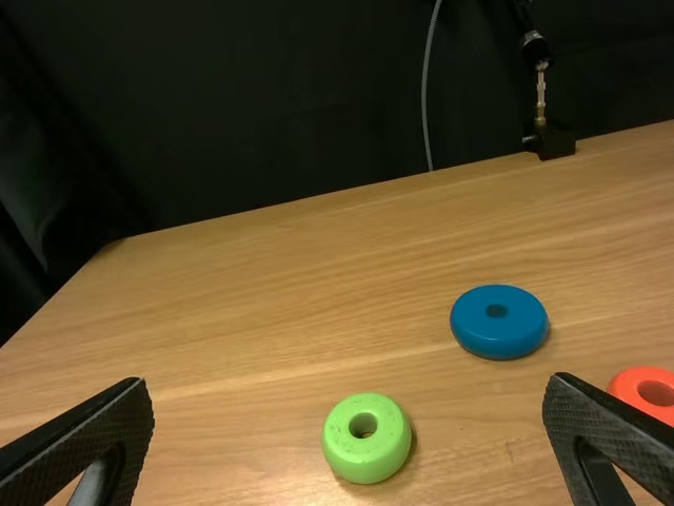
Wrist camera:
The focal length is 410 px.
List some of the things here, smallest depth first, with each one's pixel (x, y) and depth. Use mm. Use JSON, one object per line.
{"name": "red ring", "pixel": [650, 390], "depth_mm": 222}
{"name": "green ring", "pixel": [367, 439], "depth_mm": 228}
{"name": "blue ring", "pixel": [492, 322], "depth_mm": 287}

